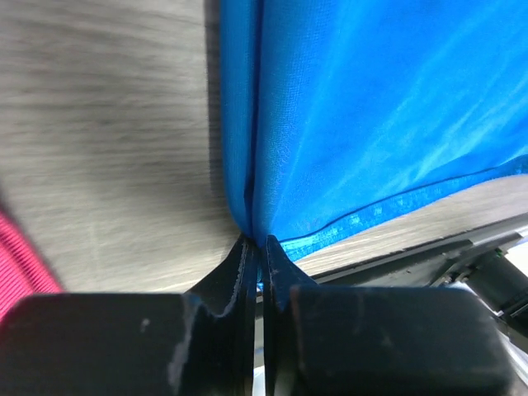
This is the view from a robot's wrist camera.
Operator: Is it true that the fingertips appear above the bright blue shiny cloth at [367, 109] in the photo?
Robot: no
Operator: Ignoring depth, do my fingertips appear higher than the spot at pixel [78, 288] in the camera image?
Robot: yes
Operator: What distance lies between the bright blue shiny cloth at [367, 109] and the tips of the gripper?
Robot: roughly 7.3 centimeters
